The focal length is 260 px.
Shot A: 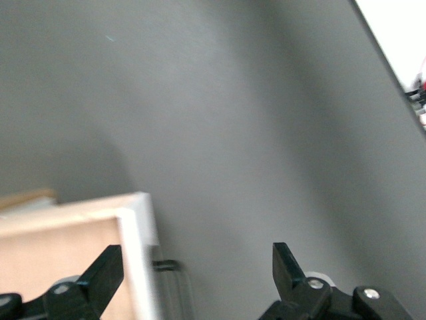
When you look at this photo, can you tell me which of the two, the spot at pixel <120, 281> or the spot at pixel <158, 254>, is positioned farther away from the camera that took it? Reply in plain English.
It's the spot at pixel <158, 254>.

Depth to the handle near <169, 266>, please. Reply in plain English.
Looks like 43.4cm.

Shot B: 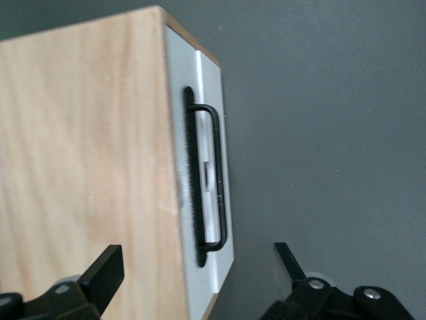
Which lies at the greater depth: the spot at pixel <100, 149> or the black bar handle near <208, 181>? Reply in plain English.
The black bar handle near <208, 181> lies farther out.

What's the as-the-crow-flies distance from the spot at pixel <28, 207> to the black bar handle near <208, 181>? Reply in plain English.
They're about 21.6cm apart.

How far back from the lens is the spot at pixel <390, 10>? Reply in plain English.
It's about 35.6cm away.

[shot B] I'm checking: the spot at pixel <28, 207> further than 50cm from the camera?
No.

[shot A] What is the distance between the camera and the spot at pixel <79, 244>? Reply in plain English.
29.5cm or so.

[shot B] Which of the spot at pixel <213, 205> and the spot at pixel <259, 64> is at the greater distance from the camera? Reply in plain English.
The spot at pixel <259, 64>, I'd say.

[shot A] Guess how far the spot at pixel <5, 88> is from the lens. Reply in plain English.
Depth: 40.2cm.

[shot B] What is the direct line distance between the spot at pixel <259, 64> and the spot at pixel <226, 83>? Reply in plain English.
The distance is about 6.0cm.

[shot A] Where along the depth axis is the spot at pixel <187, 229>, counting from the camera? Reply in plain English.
That's 42.8cm.

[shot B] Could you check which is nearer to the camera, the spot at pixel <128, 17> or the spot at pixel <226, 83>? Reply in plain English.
The spot at pixel <128, 17> sits closer.

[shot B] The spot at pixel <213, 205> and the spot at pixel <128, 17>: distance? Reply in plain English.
22.1cm or so.

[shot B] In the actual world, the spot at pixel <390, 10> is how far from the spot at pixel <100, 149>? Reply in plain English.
I get 42.2cm.

